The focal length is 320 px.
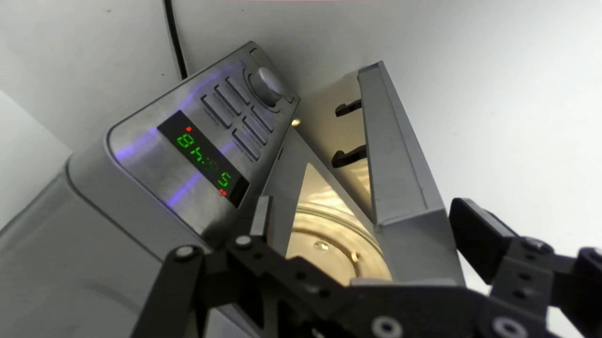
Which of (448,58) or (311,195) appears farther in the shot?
(311,195)

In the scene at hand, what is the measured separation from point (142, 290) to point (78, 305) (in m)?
0.045

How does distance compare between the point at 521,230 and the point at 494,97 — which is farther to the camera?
the point at 521,230

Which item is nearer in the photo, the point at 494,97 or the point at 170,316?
the point at 170,316

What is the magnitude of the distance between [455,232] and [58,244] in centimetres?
18.5

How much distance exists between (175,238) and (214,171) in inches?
1.68

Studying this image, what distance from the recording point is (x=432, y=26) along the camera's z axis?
30.8 cm

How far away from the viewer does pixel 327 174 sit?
38.0 cm

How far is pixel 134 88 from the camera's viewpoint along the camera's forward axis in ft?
1.258

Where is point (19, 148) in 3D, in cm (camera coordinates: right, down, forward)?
(-36.3, -2.7, 42.2)

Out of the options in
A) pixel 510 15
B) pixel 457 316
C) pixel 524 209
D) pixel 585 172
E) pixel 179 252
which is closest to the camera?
pixel 457 316

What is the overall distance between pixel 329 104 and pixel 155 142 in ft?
0.810

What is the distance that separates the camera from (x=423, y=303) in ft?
0.266

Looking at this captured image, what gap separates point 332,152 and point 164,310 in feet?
1.058

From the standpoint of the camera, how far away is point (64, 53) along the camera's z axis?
1.228 ft

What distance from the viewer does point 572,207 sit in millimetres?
383

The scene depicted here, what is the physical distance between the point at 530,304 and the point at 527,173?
1.177 feet

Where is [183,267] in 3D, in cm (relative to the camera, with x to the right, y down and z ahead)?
(-3.5, 3.1, 10.1)

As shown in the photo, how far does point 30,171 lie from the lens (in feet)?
1.456

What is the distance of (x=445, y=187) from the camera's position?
0.394m

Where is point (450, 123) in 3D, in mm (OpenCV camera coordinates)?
(169, -49, 353)

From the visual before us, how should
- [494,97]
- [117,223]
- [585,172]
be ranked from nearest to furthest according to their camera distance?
[117,223], [494,97], [585,172]

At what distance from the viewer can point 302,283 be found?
0.088 m
